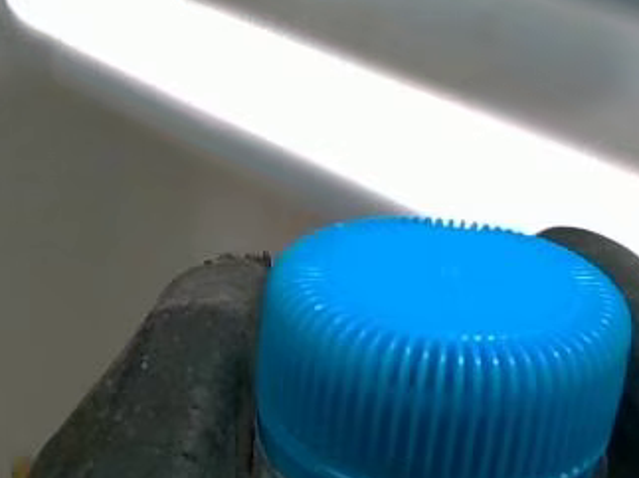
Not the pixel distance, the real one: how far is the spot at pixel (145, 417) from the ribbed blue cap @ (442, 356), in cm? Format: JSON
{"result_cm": 2.3}
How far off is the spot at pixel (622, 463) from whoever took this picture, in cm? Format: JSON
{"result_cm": 6.6}
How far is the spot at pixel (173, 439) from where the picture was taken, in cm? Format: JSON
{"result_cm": 6.0}
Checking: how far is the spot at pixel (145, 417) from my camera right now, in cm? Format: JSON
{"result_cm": 6.2}
